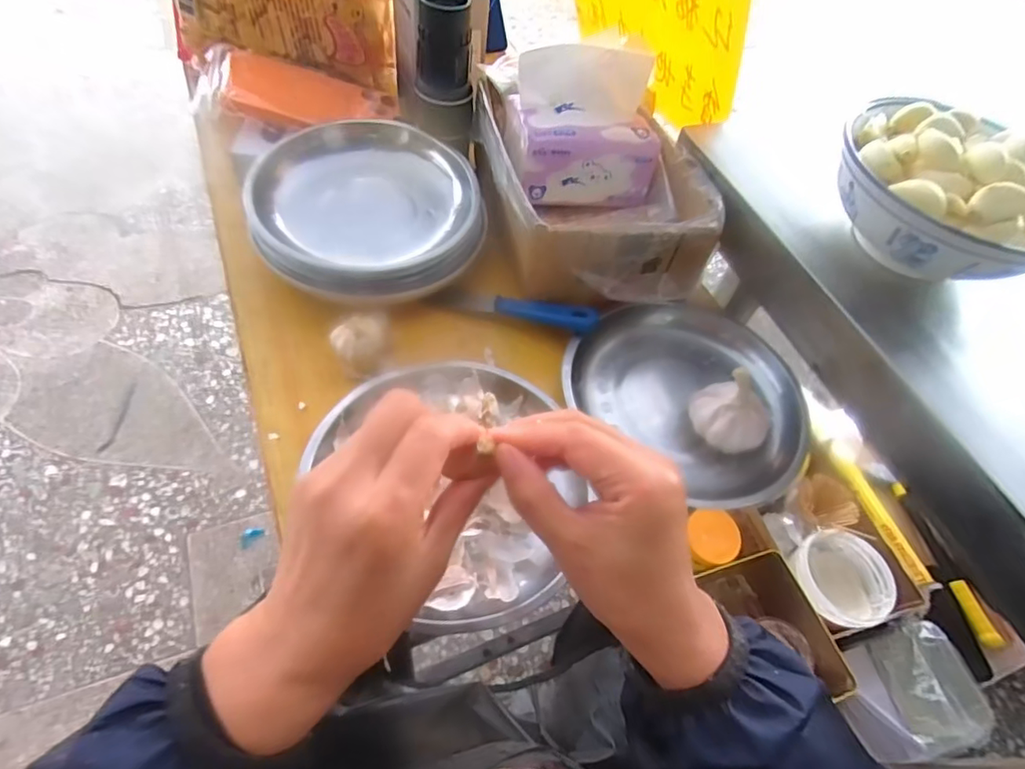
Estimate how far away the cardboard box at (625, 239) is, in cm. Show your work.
Opposite edges: (493, 192), (719, 193)
Physical size across the line of sight ≈ 19.6 cm
Apparent size = √((719 - 493)² + (193 - 192)²) = 226 px
Focal length ≈ 560 px
Distance from the camera = focal length × physical size / apparent size = 560 × 19.6 / 226 = 48.6 cm
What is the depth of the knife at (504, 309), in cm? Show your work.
Opposite edges: (430, 301), (598, 322)
Physical size across the line of sight ≈ 14.0 cm
Apparent size = √((598 - 430)² + (322 - 301)²) = 169 px
Distance from the camera = focal length × physical size / apparent size = 560 × 14.0 / 169 = 46.4 cm
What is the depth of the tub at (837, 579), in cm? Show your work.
Opposite edges: (794, 575), (893, 575)
Physical size across the line of sight ≈ 13.8 cm
Apparent size = 893 - 794 = 99 px
Distance from the camera = focal length × physical size / apparent size = 560 × 13.8 / 99 = 78.1 cm
